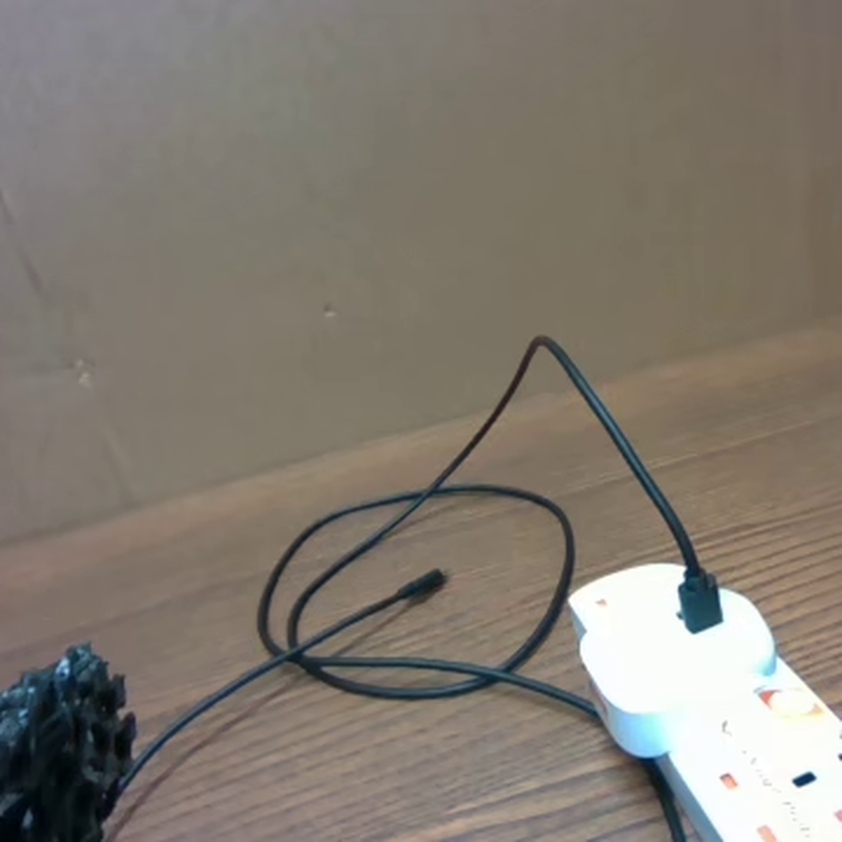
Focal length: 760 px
Operator: Is the white adapter still farther away than 0.3 m along the line the tool tip is pointing? (yes/no)
Robot: no
Operator: Estimate how far the white adapter sits to the left or right of the gripper tips. Reply in plain English.
Robot: That's 0.072 m right.
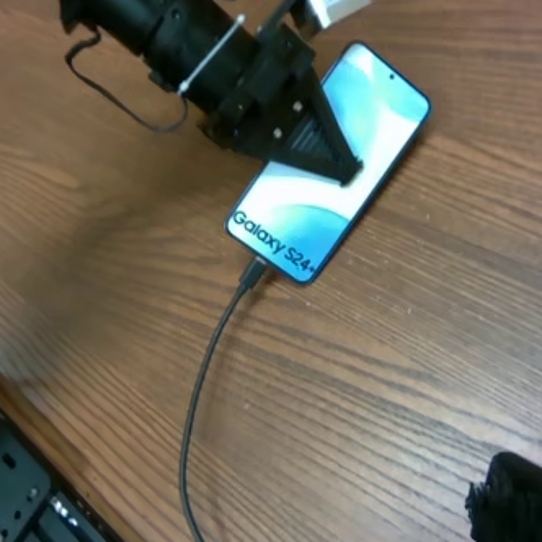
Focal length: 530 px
Operator: Is the phone still farther away than 0.1 m along the line the tool tip is pointing? (yes/no)
Robot: yes
Operator: Estimate how far the phone sits to the left or right of the gripper tips. Reply in plain English.
Robot: That's 0.045 m right.
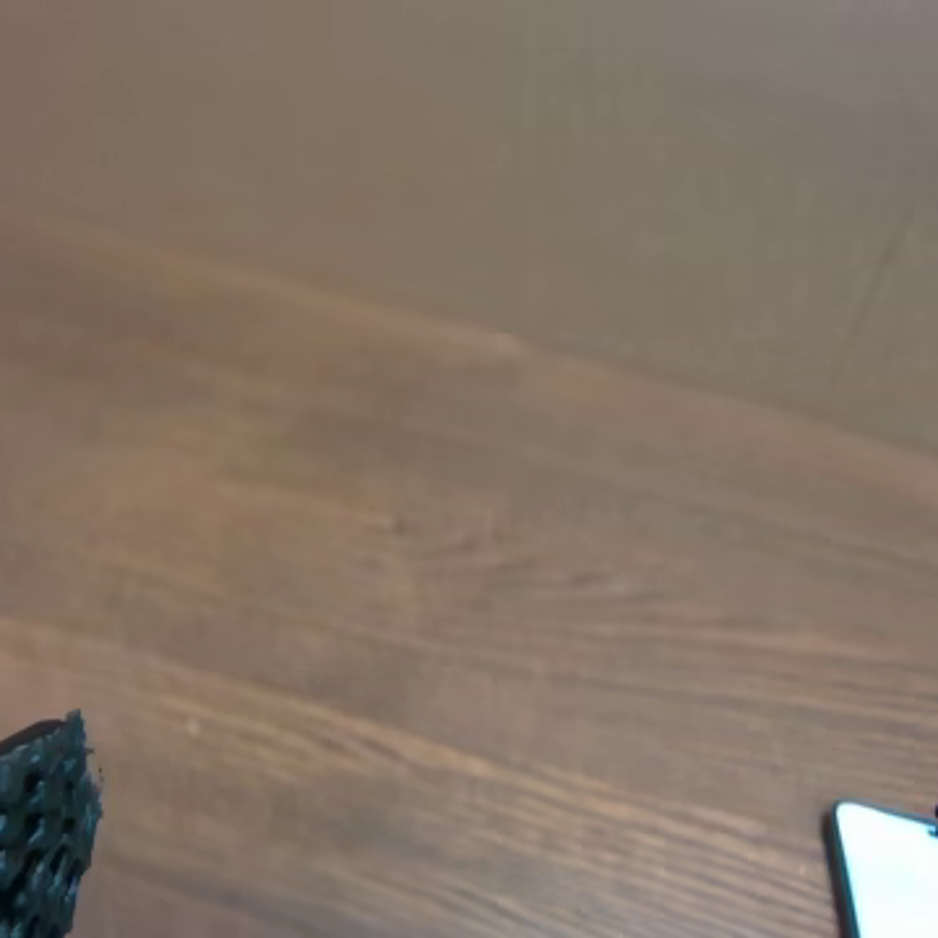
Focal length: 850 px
Operator: Is the phone still farther away than 0.06 m along the line the tool tip is pointing? (yes/no)
Robot: yes
Operator: Estimate how far the phone sits to the left or right of the gripper tips. Reply in plain English.
Robot: That's 0.139 m right.
